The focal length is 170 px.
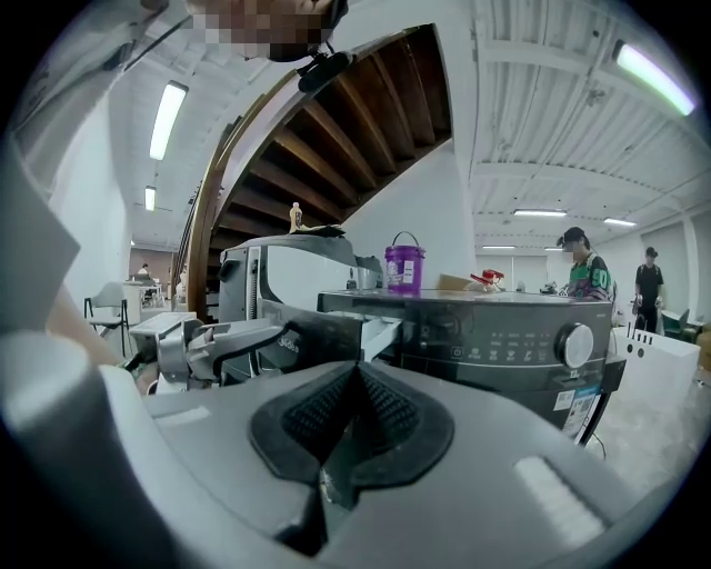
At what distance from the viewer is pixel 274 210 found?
1.39 meters

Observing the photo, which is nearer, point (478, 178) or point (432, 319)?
point (432, 319)

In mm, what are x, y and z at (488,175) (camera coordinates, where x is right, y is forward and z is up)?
(1906, 1869, 1540)

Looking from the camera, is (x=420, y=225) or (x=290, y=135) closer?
(x=290, y=135)

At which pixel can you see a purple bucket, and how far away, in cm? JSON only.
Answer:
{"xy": [402, 268], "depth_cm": 62.2}

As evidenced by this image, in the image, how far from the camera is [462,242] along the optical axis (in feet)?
4.83

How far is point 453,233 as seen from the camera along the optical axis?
4.936ft

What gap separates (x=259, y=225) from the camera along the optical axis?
1.47 m

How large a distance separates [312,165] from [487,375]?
1525 mm

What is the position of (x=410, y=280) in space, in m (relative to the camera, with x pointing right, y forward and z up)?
(0.195, 0.619, -0.005)

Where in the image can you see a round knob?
[574, 346]

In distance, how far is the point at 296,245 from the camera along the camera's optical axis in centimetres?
61.4

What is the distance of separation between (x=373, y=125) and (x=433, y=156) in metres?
0.85

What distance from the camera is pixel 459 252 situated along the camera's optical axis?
148.6 cm

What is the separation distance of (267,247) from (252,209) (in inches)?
38.21

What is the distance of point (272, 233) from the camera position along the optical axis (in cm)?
161.7

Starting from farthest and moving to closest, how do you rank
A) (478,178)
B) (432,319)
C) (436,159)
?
(478,178) → (436,159) → (432,319)

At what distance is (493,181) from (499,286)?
8.607 ft

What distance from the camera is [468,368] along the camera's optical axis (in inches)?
8.09
